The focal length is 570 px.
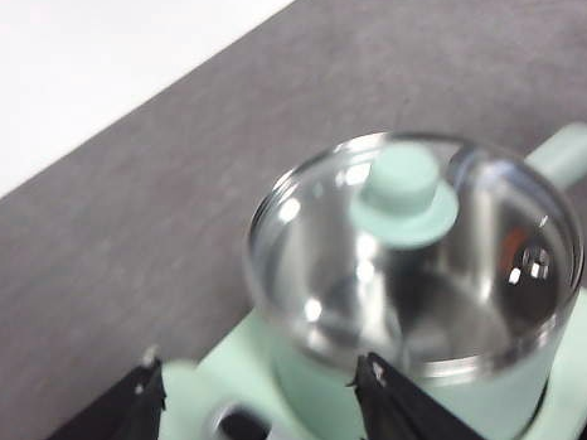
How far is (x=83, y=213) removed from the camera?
1.879ft

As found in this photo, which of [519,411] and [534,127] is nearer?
[519,411]

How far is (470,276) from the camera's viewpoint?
0.314m

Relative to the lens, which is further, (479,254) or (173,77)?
(173,77)

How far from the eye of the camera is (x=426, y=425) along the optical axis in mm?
89

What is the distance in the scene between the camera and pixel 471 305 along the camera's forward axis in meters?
0.310

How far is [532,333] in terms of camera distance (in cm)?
24.0

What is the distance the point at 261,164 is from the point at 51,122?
24.3 cm

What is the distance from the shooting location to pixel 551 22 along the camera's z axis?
2.327 feet

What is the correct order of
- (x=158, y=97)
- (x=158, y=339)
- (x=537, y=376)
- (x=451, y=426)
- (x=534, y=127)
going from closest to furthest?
(x=451, y=426) → (x=537, y=376) → (x=158, y=339) → (x=534, y=127) → (x=158, y=97)

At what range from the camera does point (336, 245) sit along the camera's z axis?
329 mm

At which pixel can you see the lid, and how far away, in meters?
(403, 197), 0.256 meters

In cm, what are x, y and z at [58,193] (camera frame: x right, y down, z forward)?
(-25.2, -2.9, 60.4)

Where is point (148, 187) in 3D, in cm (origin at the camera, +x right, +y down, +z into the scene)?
(-15.2, -3.4, 59.0)

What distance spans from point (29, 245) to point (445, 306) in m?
0.415

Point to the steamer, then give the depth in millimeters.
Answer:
(328,401), 265 millimeters

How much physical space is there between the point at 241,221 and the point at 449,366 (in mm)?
325

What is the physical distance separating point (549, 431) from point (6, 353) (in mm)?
395

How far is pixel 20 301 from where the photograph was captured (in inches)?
19.43
